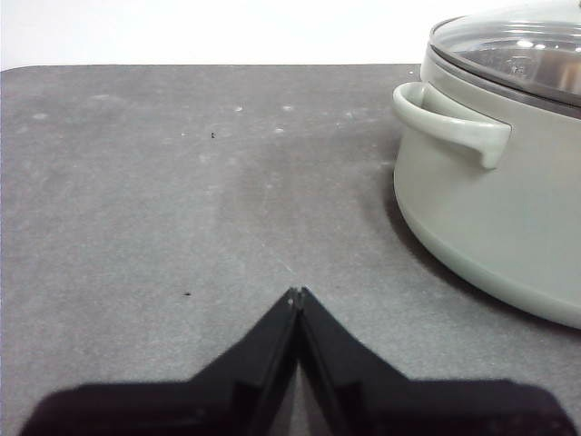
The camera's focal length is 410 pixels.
Given the point at [226, 335] and the point at [83, 89], return the one farther from the camera.
the point at [83, 89]
Estimate the distance from the camera to the point at [322, 339]. Measure in inches.
3.7 inches
Distance of the point at [266, 320] from the lens in inches?
4.1 inches
